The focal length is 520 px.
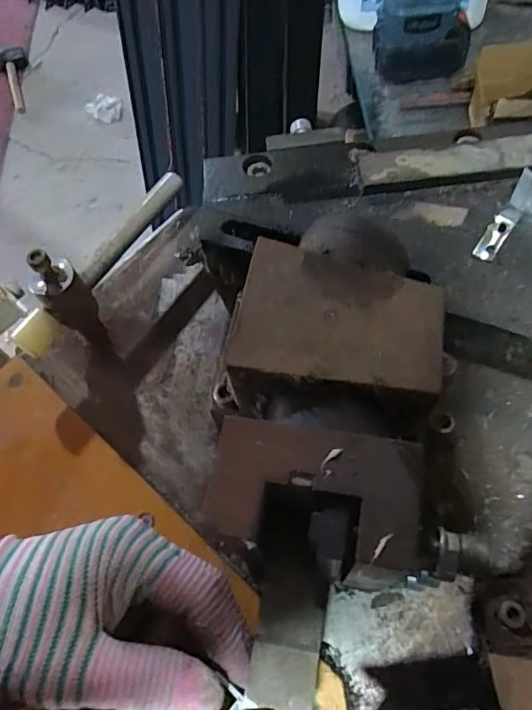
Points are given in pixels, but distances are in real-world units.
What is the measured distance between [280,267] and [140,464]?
0.156 m

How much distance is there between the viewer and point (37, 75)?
2036 millimetres

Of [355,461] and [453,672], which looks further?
[453,672]

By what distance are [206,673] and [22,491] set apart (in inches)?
6.87

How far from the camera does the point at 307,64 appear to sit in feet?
4.167

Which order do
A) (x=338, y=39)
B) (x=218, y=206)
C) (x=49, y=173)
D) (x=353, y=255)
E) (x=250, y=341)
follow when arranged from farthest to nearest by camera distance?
1. (x=338, y=39)
2. (x=49, y=173)
3. (x=218, y=206)
4. (x=353, y=255)
5. (x=250, y=341)

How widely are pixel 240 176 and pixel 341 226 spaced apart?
0.355ft

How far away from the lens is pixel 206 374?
1.192ft

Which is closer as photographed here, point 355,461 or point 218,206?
point 355,461

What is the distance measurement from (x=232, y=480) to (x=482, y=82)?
0.632 m

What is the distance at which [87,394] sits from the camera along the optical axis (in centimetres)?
36.8

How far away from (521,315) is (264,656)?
0.236 m

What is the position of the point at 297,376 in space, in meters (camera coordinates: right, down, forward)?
(0.015, 0.010, 0.256)

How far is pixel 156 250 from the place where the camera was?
1.384 ft

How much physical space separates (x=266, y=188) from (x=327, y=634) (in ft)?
0.947

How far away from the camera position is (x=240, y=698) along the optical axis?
0.229 metres

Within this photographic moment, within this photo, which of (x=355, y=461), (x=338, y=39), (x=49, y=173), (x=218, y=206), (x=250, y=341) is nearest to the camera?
(x=355, y=461)

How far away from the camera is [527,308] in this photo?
0.317 metres

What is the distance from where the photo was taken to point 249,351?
0.262m

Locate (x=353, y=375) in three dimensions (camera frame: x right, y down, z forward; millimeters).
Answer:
(42, 10, 253)

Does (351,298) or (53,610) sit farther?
(351,298)

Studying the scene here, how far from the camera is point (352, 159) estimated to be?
0.379 m

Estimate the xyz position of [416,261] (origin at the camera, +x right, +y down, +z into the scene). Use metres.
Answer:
(0.096, -0.060, 0.335)
